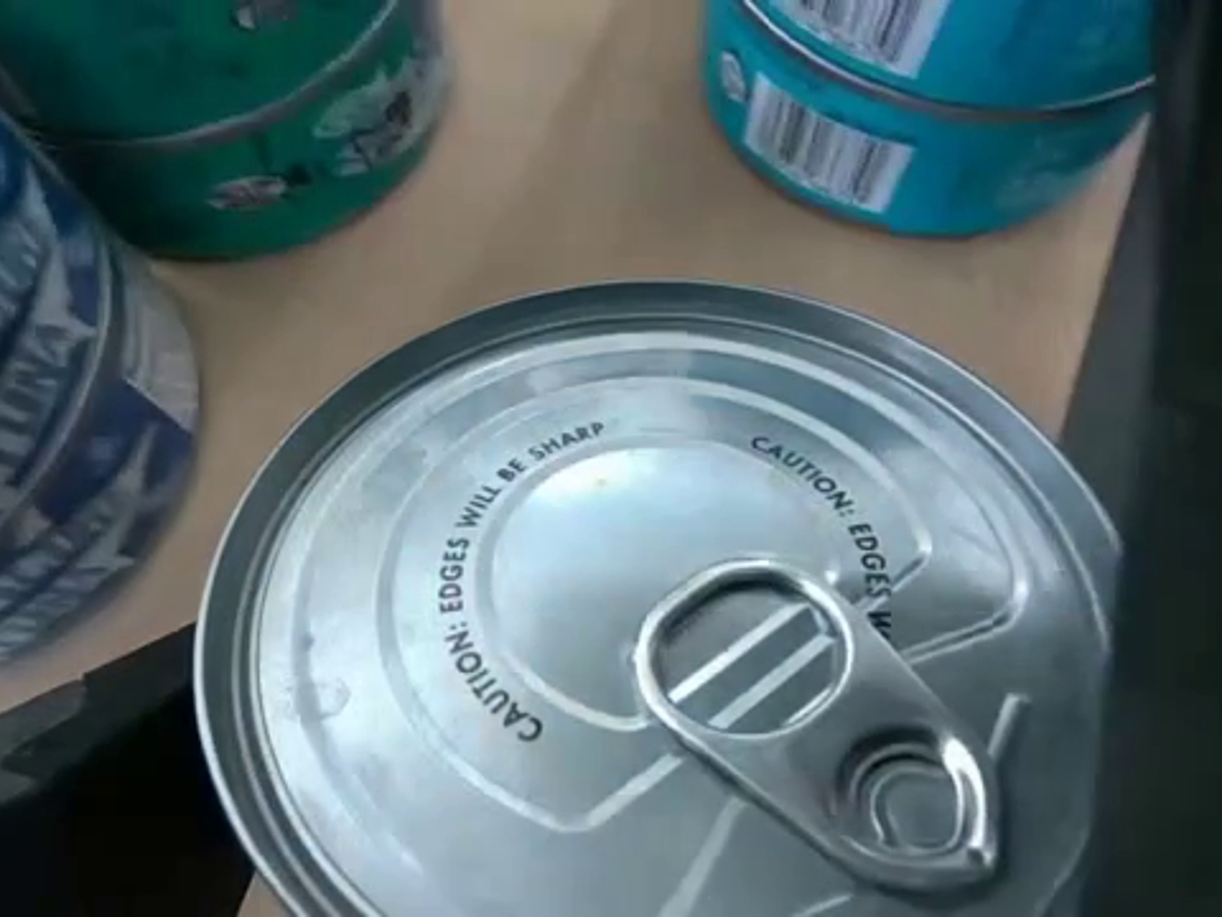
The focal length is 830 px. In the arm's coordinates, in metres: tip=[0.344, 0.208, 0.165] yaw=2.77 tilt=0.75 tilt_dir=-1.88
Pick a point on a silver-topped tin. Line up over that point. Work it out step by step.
Silver-topped tin: pixel (617, 666)
Where the gripper would land: (648, 610)
Offset right in the picture: about -0.004 m
Offset up in the picture: about -0.012 m
Picture right, in the arm's axes = (cos(yaw), sin(yaw)) = (cos(2.77), sin(2.77)) = (-0.932, 0.363)
Picture up, in the arm's axes = (-sin(yaw), cos(yaw)) = (-0.363, -0.932)
Move = offset right * picture right + offset up * picture up = -0.004 * (-0.932, 0.363) + (-0.012) * (-0.363, -0.932) = (0.008, 0.010) m
New position = tip + move = (0.344, 0.208) + (0.008, 0.010) = (0.352, 0.218) m
Distance to move = sqrt(0.008^2 + 0.010^2) = 0.013 m
Lined up already (within 0.02 m)? 0.013 < 0.02, so yes
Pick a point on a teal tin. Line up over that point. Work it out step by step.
Teal tin: pixel (922, 113)
Where the gripper would land: (648, 610)
Offset right in the picture: about 0.046 m
Offset up in the picture: about 0.076 m
Picture right, in the arm's axes = (cos(yaw), sin(yaw)) = (cos(2.77), sin(2.77)) = (-0.932, 0.363)
Picture up, in the arm's axes = (-sin(yaw), cos(yaw)) = (-0.363, -0.932)
Move = offset right * picture right + offset up * picture up = 0.046 * (-0.932, 0.363) + 0.076 * (-0.363, -0.932) = (-0.070, -0.054) m
New position = tip + move = (0.344, 0.208) + (-0.070, -0.054) = (0.274, 0.154) m
Distance to move = sqrt((-0.070)^2 + (-0.054)^2) = 0.088 m
Lined up already (within 0.02 m)? 0.088 >= 0.02, so no
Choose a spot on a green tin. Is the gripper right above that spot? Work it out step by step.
Green tin: pixel (235, 128)
Where the gripper would land: (648, 610)
Offset right in the picture: about -0.065 m
Offset up in the picture: about 0.079 m
Picture right, in the arm's axes = (cos(yaw), sin(yaw)) = (cos(2.77), sin(2.77)) = (-0.932, 0.363)
Picture up, in the arm's axes = (-sin(yaw), cos(yaw)) = (-0.363, -0.932)
Move = offset right * picture right + offset up * picture up = -0.065 * (-0.932, 0.363) + 0.079 * (-0.363, -0.932) = (0.032, -0.097) m
New position = tip + move = (0.344, 0.208) + (0.032, -0.097) = (0.376, 0.111) m
Distance to move = sqrt(0.032^2 + (-0.097)^2) = 0.102 m
Lined up (within 0.02 m)? 0.102 >= 0.02, so no
